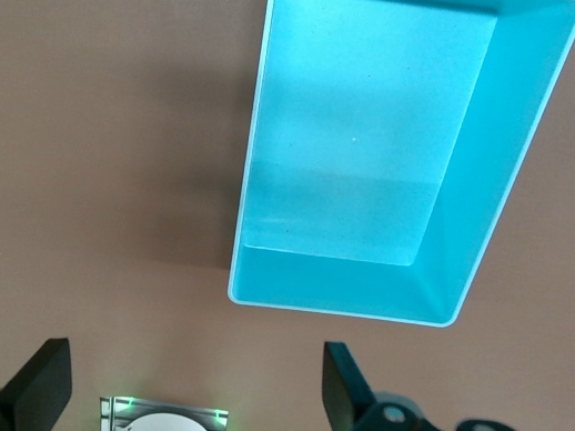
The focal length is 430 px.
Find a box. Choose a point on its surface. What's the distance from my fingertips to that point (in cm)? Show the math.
Where the fingertips would meet: at (200, 352), depth ≈ 16.4 cm
Box: at (515, 150), depth ≈ 38.4 cm
Ahead = object depth - fingertip depth = 38.4 - 16.4 = 22.0 cm
Right of the fingertips ≈ 26.9 cm
Down from the fingertips ≈ -10.1 cm
Total distance = √(ahead² + right² + down²) = √(22.0² + 26.9² + (-10.1)²) = 36.2 cm
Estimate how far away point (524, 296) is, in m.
0.56
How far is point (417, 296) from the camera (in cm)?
49.3
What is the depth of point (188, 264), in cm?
55.3
